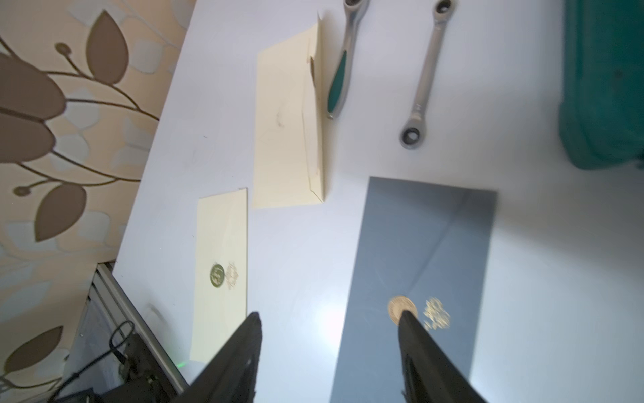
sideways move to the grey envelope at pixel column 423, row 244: Right 8.6 centimeters.
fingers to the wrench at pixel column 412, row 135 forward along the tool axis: 16.2 centimeters.
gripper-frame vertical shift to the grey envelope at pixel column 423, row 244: Down 3.9 centimeters.
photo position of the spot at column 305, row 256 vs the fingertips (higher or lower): Higher.
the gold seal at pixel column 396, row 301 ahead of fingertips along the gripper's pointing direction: 8.6 centimeters.
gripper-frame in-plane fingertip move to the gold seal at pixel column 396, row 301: Right 6.4 centimeters / down 8.6 centimeters.
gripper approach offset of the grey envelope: 10.4 centimeters.
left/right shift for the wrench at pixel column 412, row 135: Right 8.2 centimeters.
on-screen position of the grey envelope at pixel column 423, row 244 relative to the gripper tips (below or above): Above.
